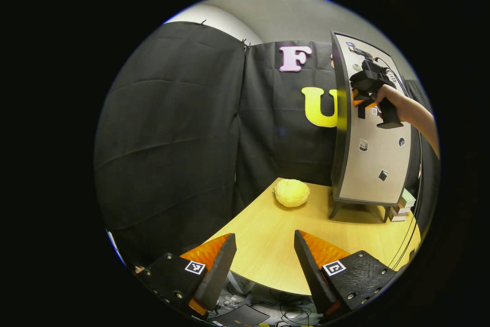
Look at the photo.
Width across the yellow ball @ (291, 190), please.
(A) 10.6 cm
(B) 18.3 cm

B

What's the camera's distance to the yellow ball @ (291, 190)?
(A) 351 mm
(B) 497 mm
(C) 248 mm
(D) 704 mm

D

